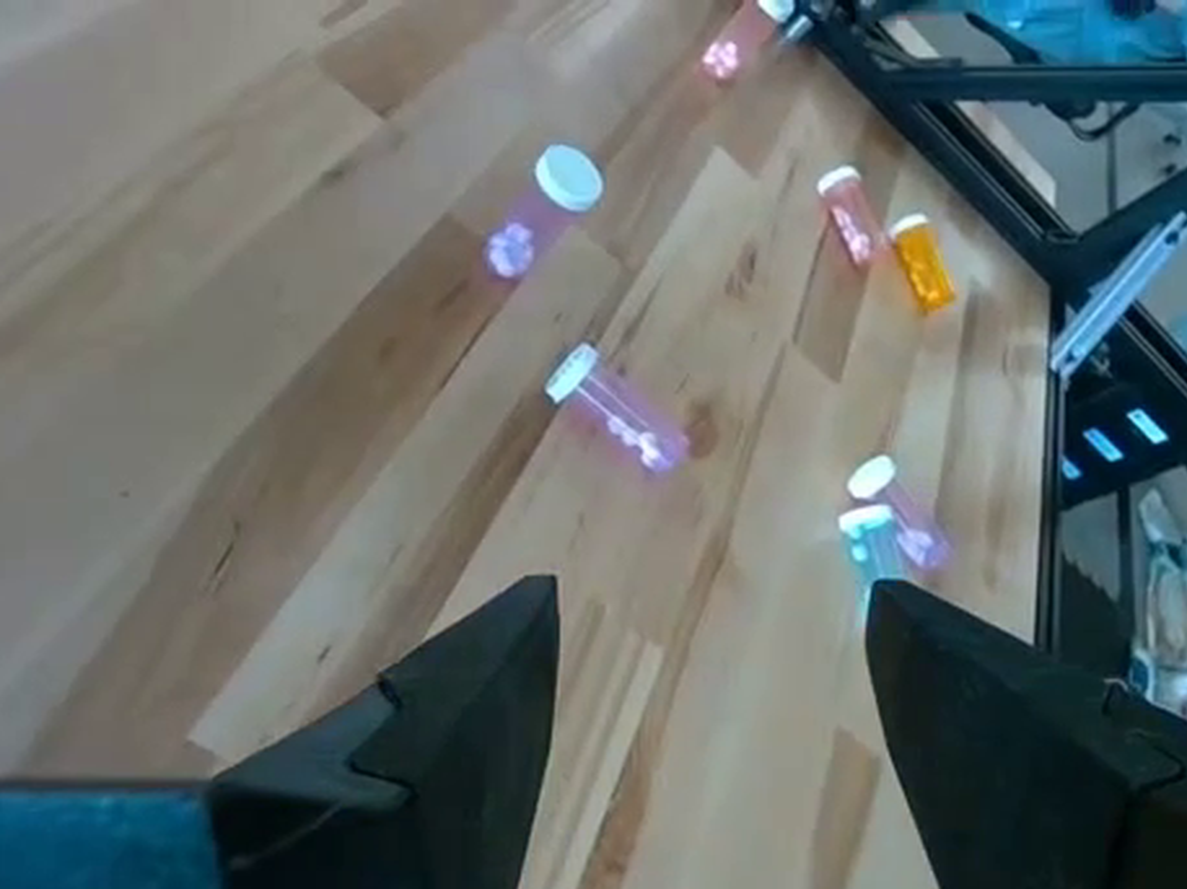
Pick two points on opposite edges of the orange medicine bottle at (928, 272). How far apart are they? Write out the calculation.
Real size ≈ 6.7 cm
Edge pixels: (904, 218), (944, 308)
Apparent size = √((944 - 904)² + (308 - 218)²) = 98 px
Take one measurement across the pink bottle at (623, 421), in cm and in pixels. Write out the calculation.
Real size ≈ 6.9 cm
Edge pixels: (561, 363), (673, 467)
Apparent size = √((673 - 561)² + (467 - 363)²) = 153 px
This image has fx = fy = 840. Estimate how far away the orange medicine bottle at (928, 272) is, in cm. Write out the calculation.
Depth = focal length × real size / apparent size = 840 × 6.7 / 98 = 57.4 cm
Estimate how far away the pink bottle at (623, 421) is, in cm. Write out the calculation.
Depth = focal length × real size / apparent size = 840 × 6.9 / 153 = 37.9 cm
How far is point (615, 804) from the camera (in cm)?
30.5
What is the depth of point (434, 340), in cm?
33.4
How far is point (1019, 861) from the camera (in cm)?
7.4
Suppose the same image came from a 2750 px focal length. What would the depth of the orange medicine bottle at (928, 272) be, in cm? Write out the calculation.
Depth = focal length × real size / apparent size = 2750 × 6.7 / 98 = 188.0 cm
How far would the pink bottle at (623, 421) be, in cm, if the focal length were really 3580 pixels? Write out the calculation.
Depth = focal length × real size / apparent size = 3580 × 6.9 / 153 = 161.5 cm
